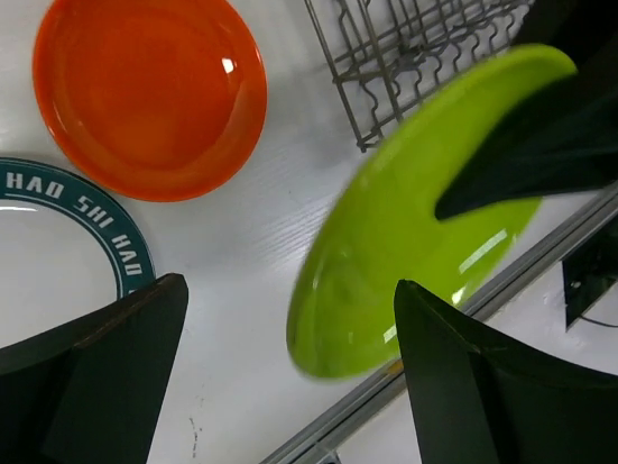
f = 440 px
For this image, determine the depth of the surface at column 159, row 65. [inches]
11.8 in.
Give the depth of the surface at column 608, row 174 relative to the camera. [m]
0.186 m.
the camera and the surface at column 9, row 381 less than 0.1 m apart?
Yes.
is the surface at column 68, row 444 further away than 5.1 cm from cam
Yes.
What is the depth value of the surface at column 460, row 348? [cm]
8.7 cm.
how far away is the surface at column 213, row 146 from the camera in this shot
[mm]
327 mm.
